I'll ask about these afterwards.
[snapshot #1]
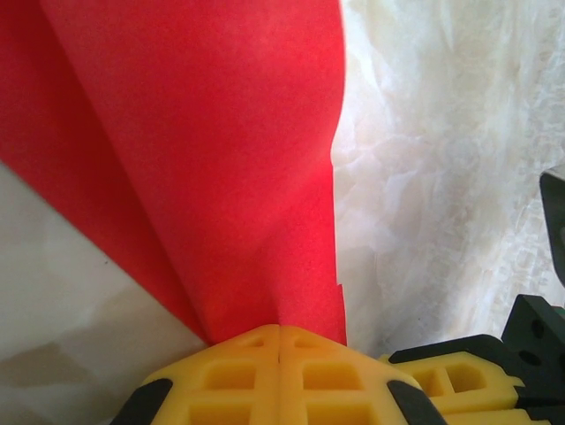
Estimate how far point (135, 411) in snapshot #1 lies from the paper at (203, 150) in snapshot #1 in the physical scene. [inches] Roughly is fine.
2 inches
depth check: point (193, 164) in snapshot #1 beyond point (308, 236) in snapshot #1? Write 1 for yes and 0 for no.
0
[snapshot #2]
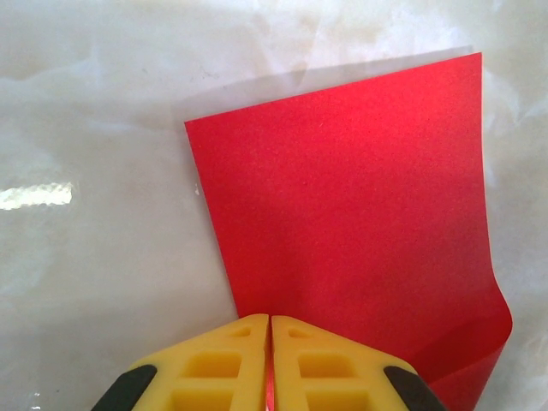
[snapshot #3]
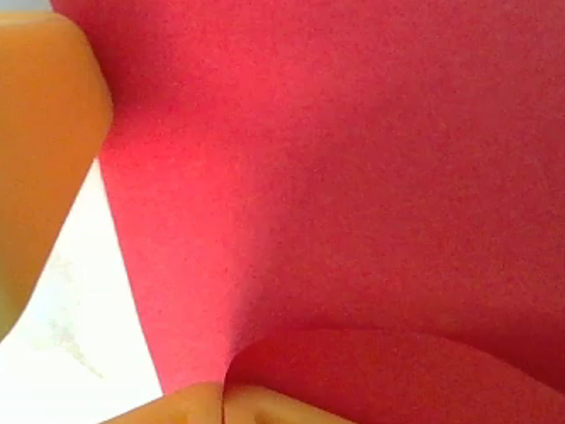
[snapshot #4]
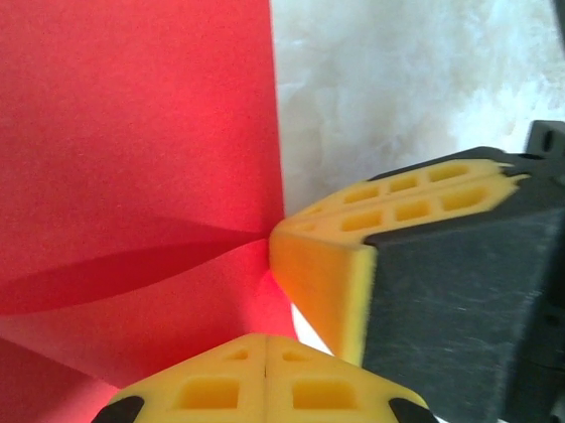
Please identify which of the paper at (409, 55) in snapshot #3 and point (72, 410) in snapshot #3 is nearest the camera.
the paper at (409, 55) in snapshot #3
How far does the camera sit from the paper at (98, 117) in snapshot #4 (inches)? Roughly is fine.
3 inches
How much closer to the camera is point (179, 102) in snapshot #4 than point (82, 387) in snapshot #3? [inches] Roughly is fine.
1 inch
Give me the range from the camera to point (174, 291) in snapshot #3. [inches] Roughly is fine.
4 inches
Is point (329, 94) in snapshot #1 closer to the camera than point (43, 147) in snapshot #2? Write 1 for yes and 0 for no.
0
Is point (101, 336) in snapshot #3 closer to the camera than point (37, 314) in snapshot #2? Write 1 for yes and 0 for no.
0
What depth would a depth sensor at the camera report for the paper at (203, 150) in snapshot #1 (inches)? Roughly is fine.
3 inches
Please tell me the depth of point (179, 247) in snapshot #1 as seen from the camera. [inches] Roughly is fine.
3 inches
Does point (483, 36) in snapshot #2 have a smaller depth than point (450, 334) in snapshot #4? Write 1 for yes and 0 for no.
0
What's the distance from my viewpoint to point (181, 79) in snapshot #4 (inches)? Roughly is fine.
4 inches
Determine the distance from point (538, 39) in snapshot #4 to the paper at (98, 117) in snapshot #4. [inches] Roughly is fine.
12 inches
